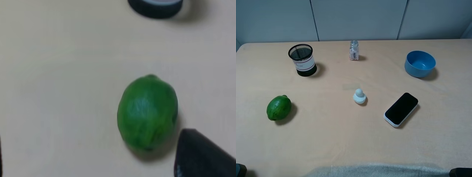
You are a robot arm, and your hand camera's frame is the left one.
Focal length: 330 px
The distance between the lens and the round shiny green lime at <147, 113> is 31.6 cm.
The round shiny green lime at <147, 113> is roughly 5.9 cm across.
